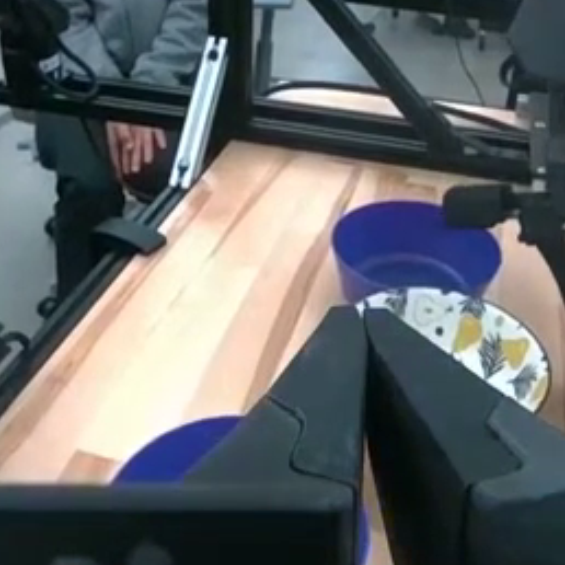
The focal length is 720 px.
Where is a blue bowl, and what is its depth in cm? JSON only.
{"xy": [399, 250], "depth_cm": 53.5}
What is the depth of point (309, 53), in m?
2.31
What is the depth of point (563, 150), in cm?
37.6
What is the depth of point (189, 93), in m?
0.76
